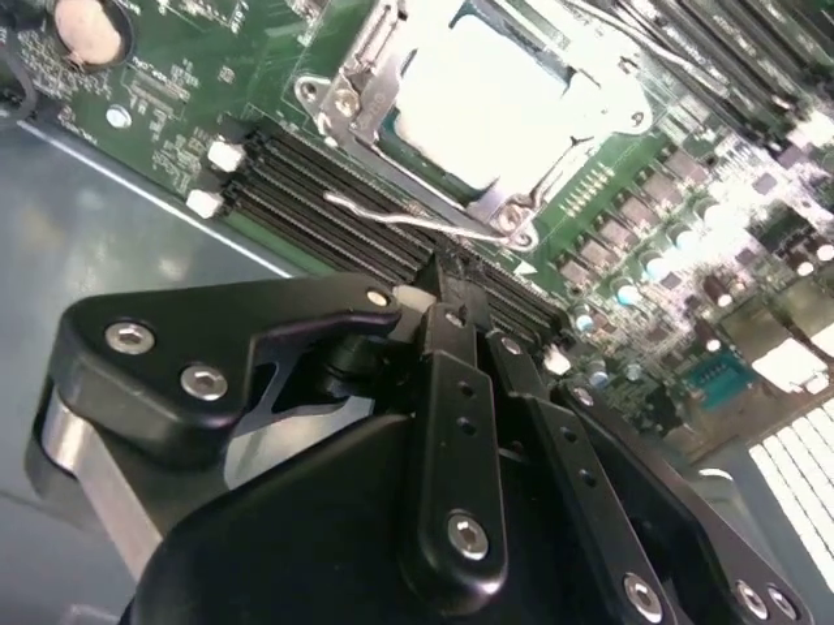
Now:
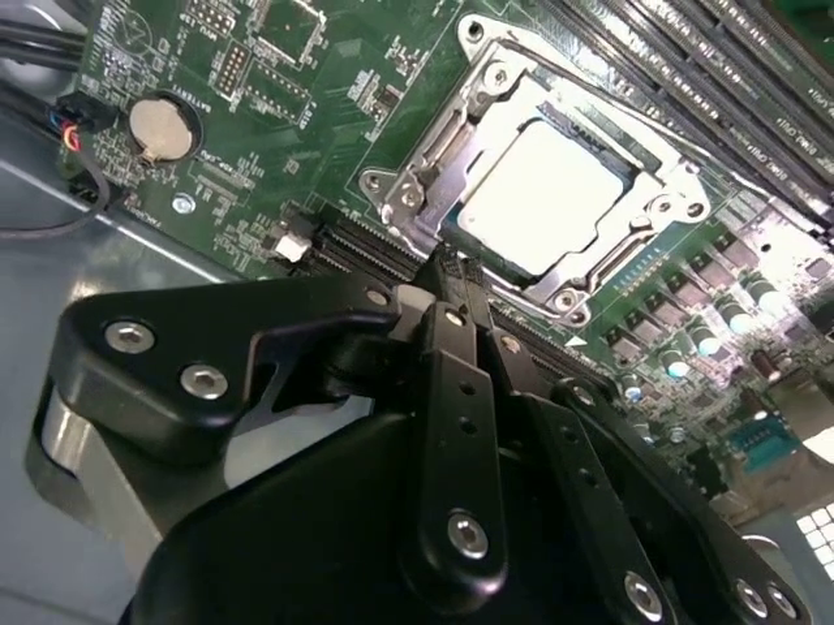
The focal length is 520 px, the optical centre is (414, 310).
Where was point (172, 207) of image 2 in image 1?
[107, 121]
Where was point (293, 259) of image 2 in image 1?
[228, 169]
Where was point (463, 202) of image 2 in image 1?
[398, 107]
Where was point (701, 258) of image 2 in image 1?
[646, 172]
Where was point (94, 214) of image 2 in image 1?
[17, 119]
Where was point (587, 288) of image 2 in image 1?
[531, 206]
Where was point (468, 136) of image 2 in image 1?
[399, 33]
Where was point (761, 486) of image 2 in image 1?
[717, 421]
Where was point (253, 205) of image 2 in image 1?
[189, 118]
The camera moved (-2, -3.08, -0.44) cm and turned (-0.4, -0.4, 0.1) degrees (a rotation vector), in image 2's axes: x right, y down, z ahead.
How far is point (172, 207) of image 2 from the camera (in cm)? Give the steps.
Match in image 1: (107, 121)
Lens distortion: small
With the camera's turn undone = (107, 121) rotated by (0.4, 0.4, -0.1) degrees = (111, 118)
Parallax in y = 118 - 207 = -89 px
Pixels from centre = 118 - 310 = -192 px
Depth = (focal length * move down - pixels from centre * move ahead) / parallax = (520 * (-3.08) - (-192) * (-0.44)) / (-89) = (-1601.6 - 84.48) / (-89) = -1686.08 / (-89) = 18.9 cm
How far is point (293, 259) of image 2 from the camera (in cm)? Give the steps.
Match in image 1: (228, 169)
Lens distortion: small
With the camera's turn undone = (228, 169) rotated by (0.4, 0.4, -0.1) degrees = (231, 166)
Parallax in y = 166 - 259 = -93 px
Pixels from centre = 166 - 310 = -144 px
Depth = (focal length * move down - pixels from centre * move ahead) / parallax = (520 * (-3.08) - (-144) * (-0.44)) / (-93) = (-1601.6 - 63.36) / (-93) = -1664.96 / (-93) = 17.9 cm
